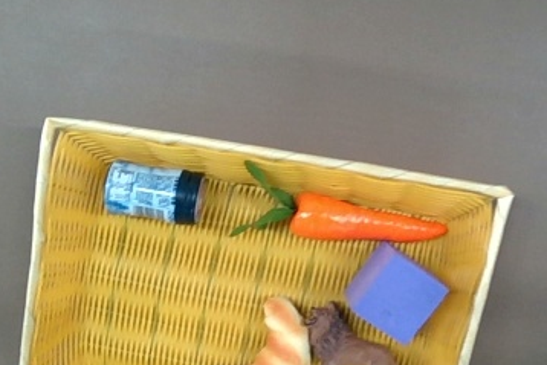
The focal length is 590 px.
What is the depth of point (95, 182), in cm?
53.6
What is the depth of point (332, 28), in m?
0.53
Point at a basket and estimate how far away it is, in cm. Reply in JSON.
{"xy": [139, 303], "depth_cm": 56.5}
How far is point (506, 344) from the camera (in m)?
0.57
